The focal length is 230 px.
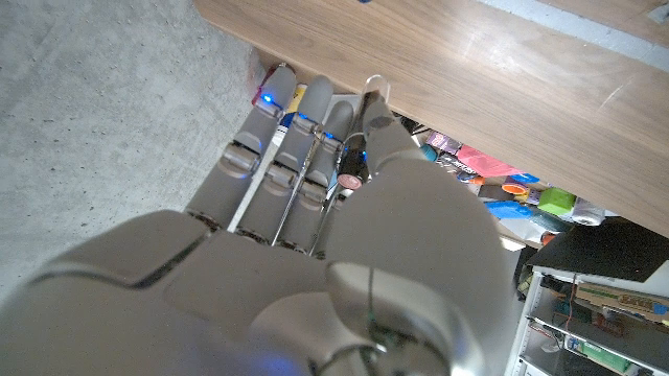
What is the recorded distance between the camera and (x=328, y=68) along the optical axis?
18.71 inches

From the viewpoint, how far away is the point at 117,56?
40.5cm

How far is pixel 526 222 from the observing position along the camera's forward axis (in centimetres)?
87.4

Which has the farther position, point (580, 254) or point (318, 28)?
point (580, 254)

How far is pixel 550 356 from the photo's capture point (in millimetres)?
1510

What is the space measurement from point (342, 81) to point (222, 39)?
362 mm

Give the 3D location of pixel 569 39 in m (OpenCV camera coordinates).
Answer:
(0.255, -0.152, 0.247)

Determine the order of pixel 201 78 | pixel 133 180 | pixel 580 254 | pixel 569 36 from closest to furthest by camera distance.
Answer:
pixel 569 36 < pixel 133 180 < pixel 201 78 < pixel 580 254

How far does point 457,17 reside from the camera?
0.912ft

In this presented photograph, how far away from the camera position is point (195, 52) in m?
0.551

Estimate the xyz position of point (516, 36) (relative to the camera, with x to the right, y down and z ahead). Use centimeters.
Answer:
(21.5, -16.8, 26.7)

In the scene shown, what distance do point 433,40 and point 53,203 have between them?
0.666 m

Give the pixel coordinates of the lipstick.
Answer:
[351, 171]

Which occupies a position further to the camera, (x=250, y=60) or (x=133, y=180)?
(x=250, y=60)

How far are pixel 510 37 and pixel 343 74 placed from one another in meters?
0.278

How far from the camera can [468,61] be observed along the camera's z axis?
320 mm

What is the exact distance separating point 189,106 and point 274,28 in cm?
30.8

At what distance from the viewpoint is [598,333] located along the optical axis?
142.1cm
